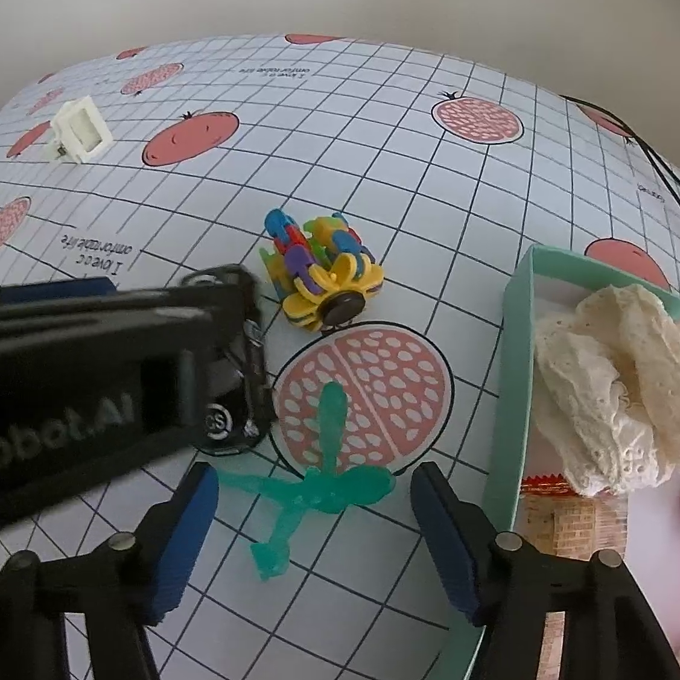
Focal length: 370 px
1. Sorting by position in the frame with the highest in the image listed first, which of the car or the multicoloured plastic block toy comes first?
the multicoloured plastic block toy
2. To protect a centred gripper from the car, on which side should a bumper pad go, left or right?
left
